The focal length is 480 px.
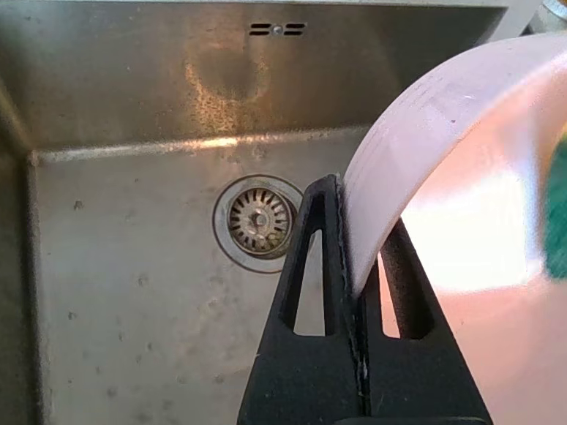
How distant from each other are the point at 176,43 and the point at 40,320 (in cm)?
29.1

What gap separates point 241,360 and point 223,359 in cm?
1.8

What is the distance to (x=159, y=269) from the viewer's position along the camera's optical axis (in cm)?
49.7

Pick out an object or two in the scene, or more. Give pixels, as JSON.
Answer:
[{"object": "bowl", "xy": [556, 369]}]

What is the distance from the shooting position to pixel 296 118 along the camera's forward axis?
553mm

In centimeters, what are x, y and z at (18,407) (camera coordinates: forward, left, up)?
(37.6, 21.2, -15.6)

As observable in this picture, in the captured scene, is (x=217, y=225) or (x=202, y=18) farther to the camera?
(x=217, y=225)

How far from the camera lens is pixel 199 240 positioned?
51.9 centimetres

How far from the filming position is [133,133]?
505 millimetres

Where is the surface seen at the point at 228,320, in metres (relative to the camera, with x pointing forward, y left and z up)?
(0.497, 0.058, -0.114)

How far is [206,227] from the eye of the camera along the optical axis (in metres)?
0.53

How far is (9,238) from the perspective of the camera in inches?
16.38

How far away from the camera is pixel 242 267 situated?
0.52 metres

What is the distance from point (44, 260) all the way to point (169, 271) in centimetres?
12.2

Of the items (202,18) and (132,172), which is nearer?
(202,18)

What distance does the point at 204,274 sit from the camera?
508mm

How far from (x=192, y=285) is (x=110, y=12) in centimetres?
27.4
